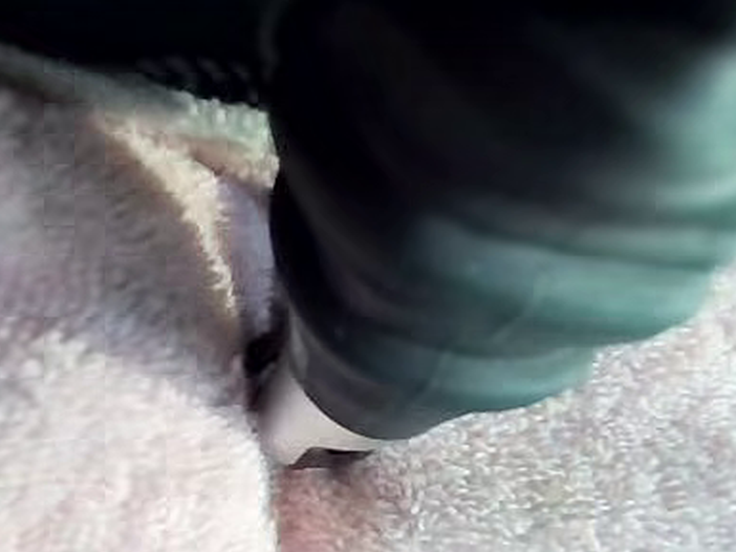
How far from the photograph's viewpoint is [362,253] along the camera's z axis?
6.5 centimetres

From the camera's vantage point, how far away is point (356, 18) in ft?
0.191

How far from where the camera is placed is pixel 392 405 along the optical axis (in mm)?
71

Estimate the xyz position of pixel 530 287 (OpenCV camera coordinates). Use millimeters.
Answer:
(17, 1, 63)

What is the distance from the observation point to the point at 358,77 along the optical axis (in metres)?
0.060

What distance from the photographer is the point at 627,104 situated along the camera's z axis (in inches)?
2.04

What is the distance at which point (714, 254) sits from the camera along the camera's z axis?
66mm

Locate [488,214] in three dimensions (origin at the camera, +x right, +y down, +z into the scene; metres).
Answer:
(0.011, -0.006, 0.059)

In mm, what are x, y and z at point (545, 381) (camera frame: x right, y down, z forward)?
(22, 13, 73)

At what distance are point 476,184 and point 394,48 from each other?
14 millimetres

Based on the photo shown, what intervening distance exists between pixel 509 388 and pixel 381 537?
1.41 inches

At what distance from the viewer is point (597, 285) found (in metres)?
0.064

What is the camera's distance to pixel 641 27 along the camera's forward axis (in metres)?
0.049

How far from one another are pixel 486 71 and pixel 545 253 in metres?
0.018

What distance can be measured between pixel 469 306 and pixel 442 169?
0.050ft

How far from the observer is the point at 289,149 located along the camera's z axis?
0.067 m
